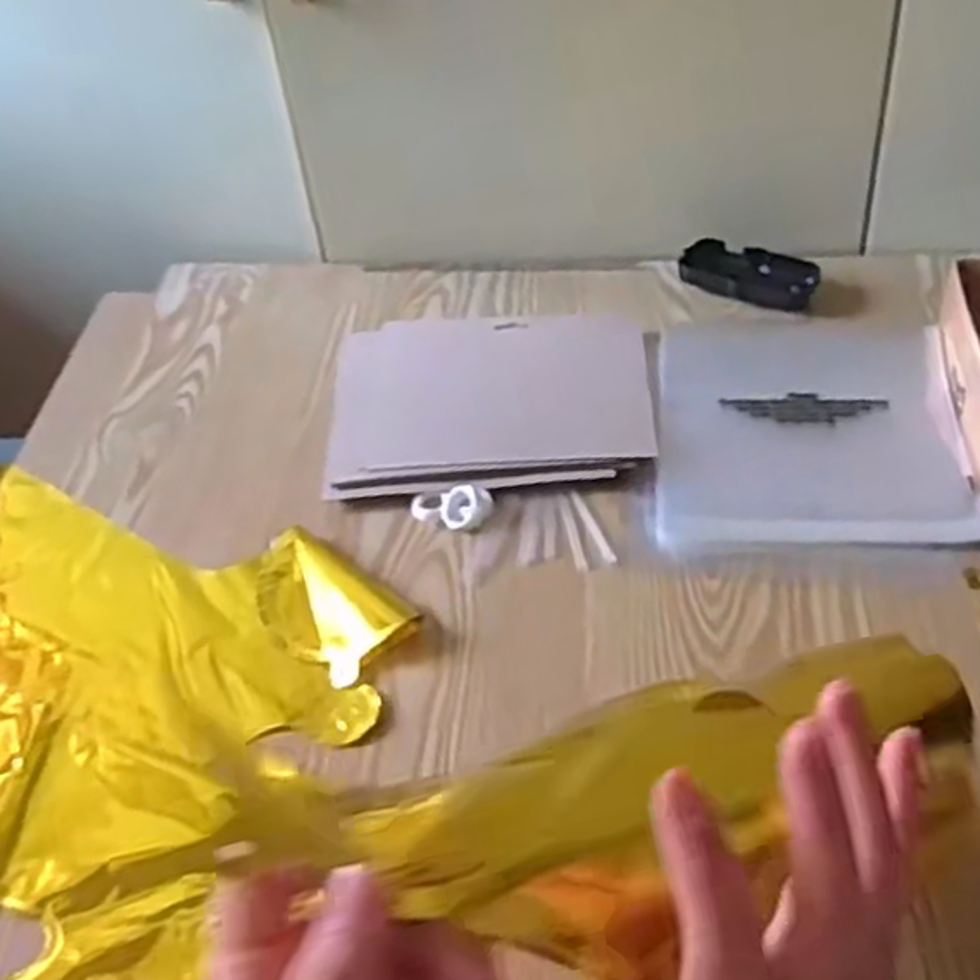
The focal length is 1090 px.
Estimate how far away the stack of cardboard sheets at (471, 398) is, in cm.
77.0
